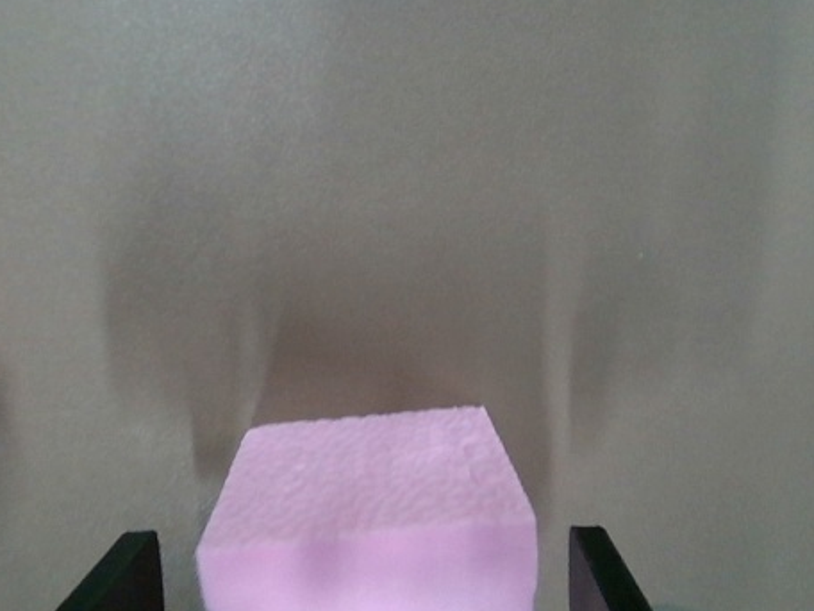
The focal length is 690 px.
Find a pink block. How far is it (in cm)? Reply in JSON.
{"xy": [368, 545], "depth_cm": 11.3}
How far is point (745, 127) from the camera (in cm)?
16.4
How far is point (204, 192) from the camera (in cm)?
16.0
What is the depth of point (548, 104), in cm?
16.1
